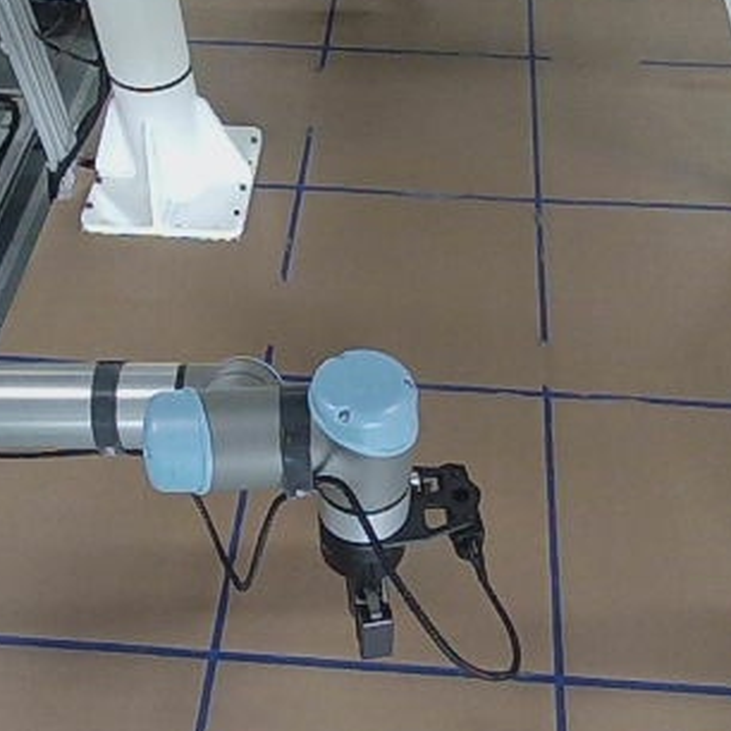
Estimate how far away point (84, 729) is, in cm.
97.6
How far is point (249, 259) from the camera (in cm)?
138.9
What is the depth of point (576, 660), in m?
1.020
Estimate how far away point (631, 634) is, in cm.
103.8
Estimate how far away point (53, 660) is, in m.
1.018
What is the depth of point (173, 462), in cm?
61.0
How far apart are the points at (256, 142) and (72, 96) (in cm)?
31.0
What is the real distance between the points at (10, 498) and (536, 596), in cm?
68.1
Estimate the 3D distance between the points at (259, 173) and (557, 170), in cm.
50.9
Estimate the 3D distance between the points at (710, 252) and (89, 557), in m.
1.036
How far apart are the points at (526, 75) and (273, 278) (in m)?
0.691
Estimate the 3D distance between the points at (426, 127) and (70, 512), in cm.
91.1
